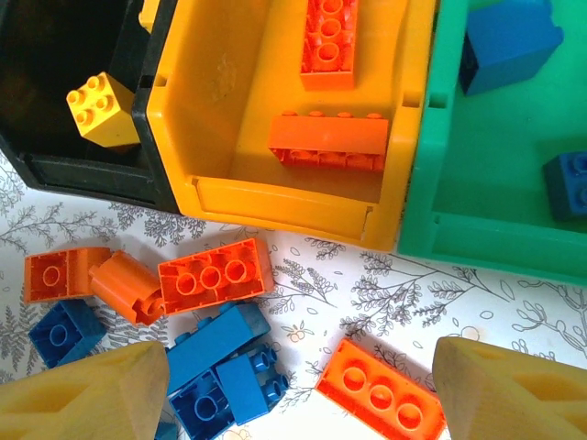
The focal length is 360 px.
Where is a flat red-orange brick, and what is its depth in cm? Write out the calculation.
Position in the image: (381, 395)
Edges: (367, 424), (400, 372)
Size in pixels = √((400 - 367)² + (424 - 372)²) = 62 px
True size ≈ 3.2 cm
Depth = focal length × true size / size in pixels = 360 × 3.2 / 62 = 18.6 cm
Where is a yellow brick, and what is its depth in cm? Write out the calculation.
Position in the image: (102, 110)
Edges: (96, 75), (107, 147)
Size in pixels = √((107 - 96)² + (147 - 75)²) = 73 px
True size ≈ 4.5 cm
Depth = focal length × true size / size in pixels = 360 × 4.5 / 73 = 22.2 cm
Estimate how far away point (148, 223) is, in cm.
24.8
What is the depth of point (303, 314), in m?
0.21
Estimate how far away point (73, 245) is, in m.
0.26
